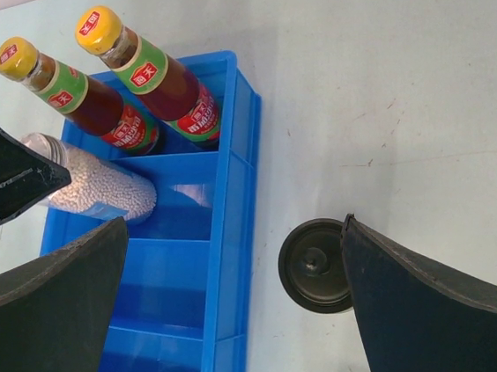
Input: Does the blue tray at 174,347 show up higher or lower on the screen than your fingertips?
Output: lower
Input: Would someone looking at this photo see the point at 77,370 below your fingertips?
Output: yes
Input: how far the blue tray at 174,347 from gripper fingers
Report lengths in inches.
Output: approx 11.1 inches
